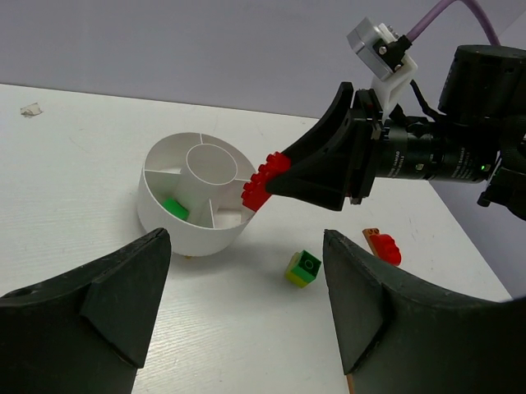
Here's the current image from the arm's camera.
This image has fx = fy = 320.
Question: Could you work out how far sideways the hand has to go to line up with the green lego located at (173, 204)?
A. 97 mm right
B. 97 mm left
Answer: B

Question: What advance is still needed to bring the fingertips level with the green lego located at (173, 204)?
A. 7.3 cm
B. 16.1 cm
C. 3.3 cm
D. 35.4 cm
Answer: B

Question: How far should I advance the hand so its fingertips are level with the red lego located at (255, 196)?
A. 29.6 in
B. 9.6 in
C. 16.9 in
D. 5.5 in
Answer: D

